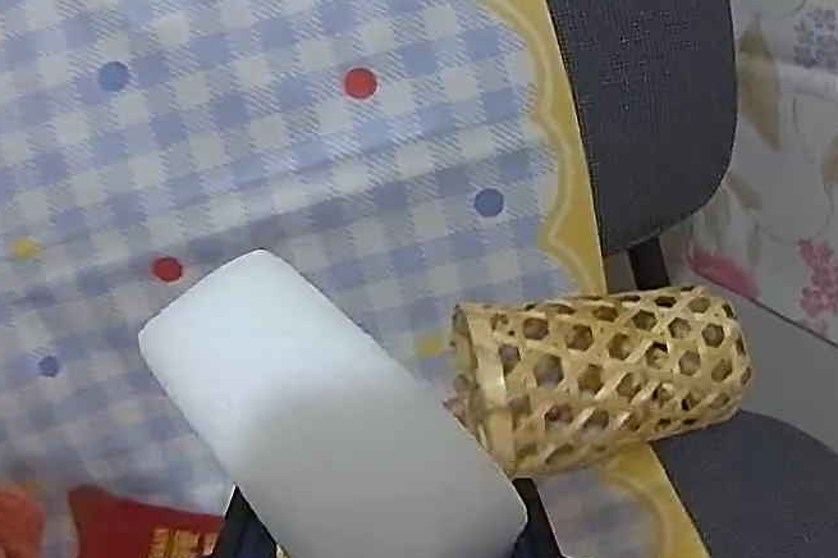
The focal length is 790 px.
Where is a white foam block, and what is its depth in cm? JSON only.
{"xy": [335, 447], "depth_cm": 11.1}
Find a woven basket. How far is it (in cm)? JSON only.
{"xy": [598, 378], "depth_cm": 33.8}
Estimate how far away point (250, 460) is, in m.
0.11
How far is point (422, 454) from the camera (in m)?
0.11
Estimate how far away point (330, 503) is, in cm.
10.8
